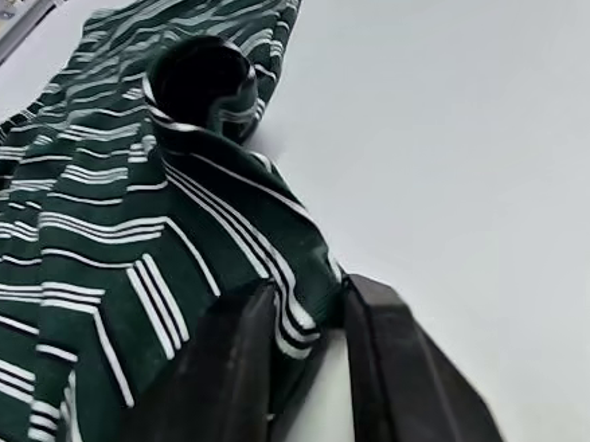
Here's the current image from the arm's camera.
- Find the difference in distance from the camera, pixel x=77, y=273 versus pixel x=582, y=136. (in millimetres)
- About 66mm.
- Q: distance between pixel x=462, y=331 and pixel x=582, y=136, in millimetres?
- Looks like 62mm.
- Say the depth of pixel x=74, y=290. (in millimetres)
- The camera is 165mm from pixel x=74, y=290.
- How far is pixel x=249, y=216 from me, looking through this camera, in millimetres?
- Somewhere near 122mm.
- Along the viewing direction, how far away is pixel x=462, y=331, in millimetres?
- 93mm, roughly.
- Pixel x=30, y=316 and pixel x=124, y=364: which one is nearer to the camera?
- That's pixel x=124, y=364.
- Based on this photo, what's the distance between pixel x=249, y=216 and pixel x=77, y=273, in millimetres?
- 92mm or so.
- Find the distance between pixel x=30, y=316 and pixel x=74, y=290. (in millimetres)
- Best guess: 30mm.
